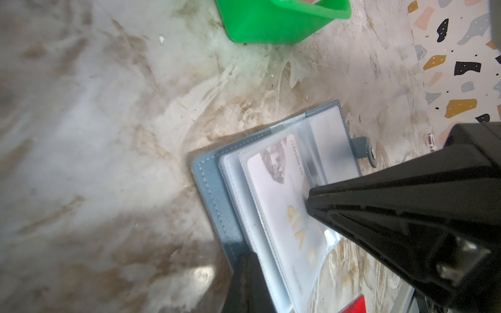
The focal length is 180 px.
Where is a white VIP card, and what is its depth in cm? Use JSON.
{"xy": [277, 180], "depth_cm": 10.0}
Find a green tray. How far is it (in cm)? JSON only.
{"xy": [258, 21], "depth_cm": 9.8}
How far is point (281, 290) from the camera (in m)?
0.095
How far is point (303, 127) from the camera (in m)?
0.128
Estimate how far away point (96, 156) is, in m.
0.068
